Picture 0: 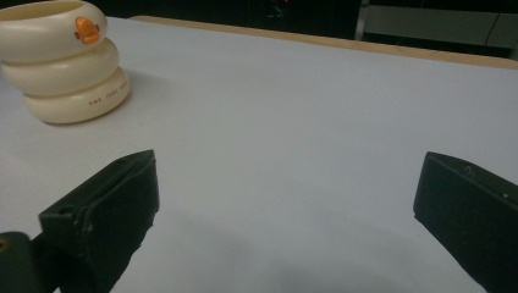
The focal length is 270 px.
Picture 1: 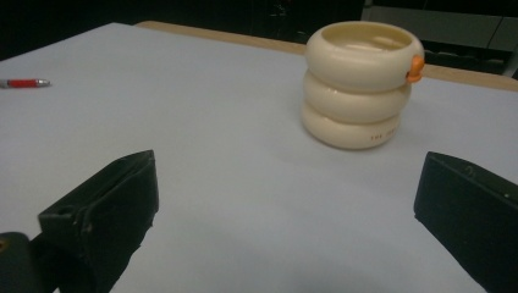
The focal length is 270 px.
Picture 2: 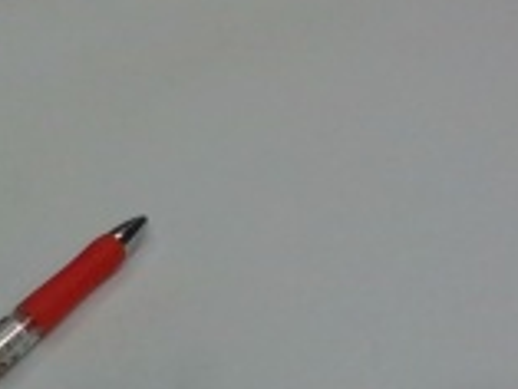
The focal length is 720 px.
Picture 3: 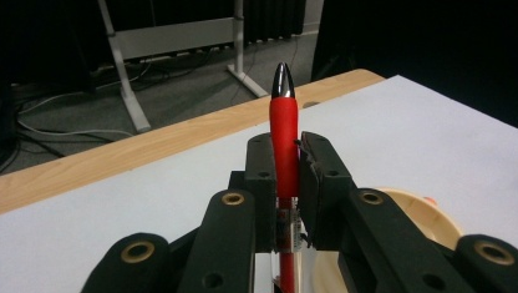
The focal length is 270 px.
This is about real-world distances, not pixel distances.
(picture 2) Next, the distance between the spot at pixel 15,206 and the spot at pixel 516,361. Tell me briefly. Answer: My estimate is 6.7 inches.
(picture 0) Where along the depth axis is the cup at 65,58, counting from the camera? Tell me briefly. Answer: I'd estimate 9.3 inches.
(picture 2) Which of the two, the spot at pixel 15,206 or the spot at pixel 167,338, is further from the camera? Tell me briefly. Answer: The spot at pixel 15,206 is further away.
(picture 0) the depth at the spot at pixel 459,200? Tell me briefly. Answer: Roughly 2.8 inches from the viewpoint.
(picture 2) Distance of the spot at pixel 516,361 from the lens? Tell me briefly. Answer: Depth: 8.2 inches.
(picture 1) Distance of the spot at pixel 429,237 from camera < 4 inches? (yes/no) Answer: no
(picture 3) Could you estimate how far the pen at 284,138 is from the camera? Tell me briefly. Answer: Roughly 4.0 inches.
